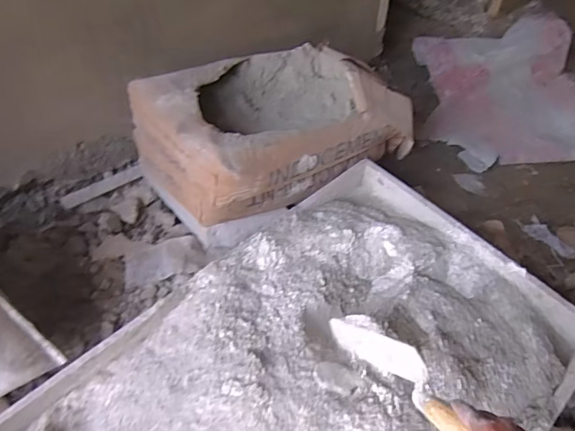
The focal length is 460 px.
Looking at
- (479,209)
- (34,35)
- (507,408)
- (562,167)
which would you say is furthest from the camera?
(562,167)

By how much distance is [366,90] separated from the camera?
101.0 cm

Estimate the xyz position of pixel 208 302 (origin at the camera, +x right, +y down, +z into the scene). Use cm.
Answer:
(-14.1, 15.7, 81.8)

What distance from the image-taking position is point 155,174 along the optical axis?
105.0cm

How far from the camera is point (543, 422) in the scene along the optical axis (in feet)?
2.360

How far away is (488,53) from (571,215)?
0.654 m

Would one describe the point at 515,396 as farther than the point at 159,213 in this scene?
No

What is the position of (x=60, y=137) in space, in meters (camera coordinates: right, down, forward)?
(-0.537, -0.185, 1.078)

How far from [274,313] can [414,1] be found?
5.720ft

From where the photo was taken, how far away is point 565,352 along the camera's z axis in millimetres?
891

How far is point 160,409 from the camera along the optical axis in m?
0.686

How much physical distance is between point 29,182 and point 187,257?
42.0cm

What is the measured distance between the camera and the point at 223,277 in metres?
0.862

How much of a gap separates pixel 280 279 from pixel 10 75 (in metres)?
0.720

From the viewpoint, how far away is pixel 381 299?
34.81 inches

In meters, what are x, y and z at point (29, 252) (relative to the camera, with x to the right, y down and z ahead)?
(-0.585, 0.084, 1.034)

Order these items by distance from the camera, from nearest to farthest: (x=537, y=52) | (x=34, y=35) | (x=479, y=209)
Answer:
(x=34, y=35)
(x=479, y=209)
(x=537, y=52)

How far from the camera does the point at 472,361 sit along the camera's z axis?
791 millimetres

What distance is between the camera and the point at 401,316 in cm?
84.5

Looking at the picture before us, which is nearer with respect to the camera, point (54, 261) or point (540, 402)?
point (540, 402)

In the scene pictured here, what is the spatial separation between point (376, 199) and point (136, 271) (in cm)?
57.7

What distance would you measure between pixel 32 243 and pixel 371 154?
2.748 feet
